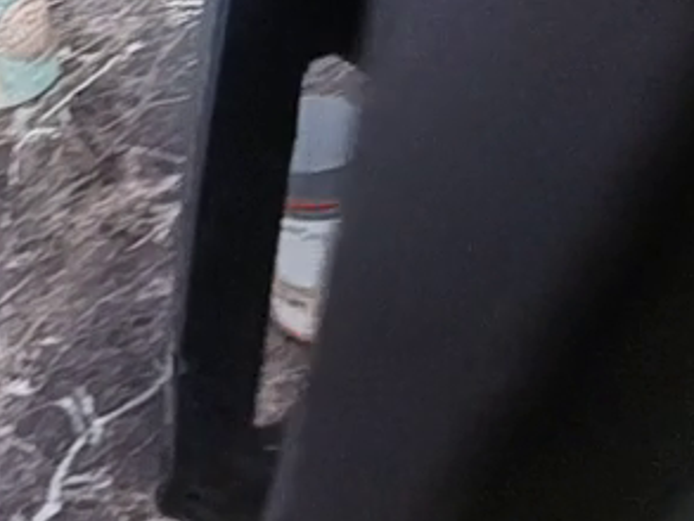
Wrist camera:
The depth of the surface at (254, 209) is 8 cm.
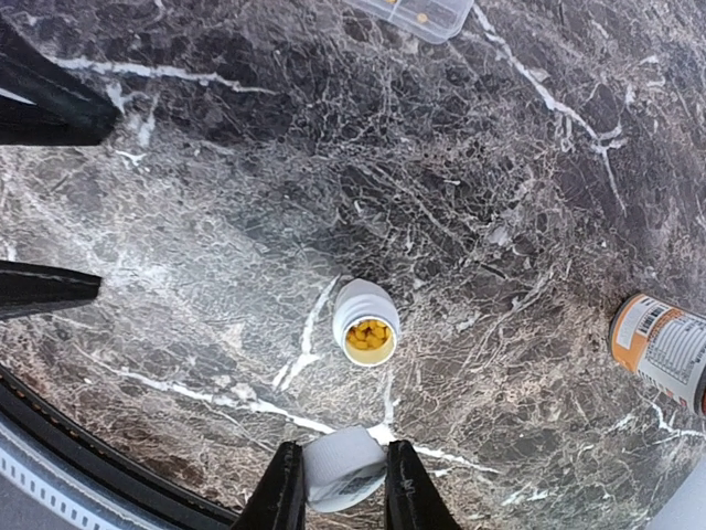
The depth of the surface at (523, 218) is 19 cm.
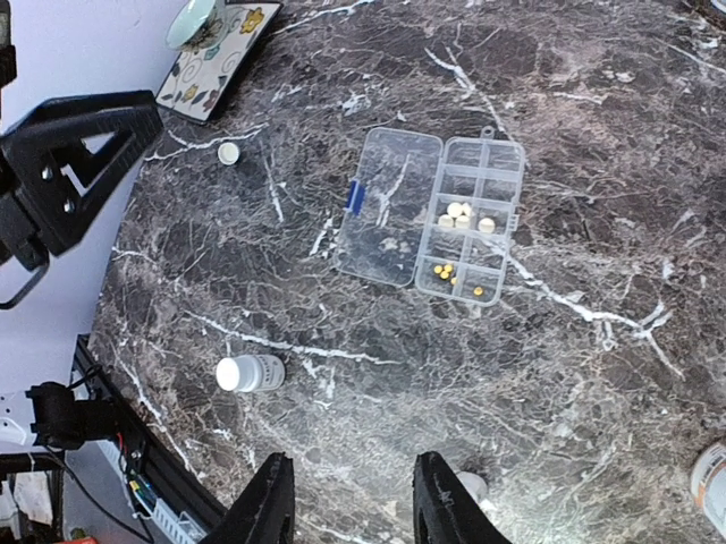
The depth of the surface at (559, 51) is 27 cm.
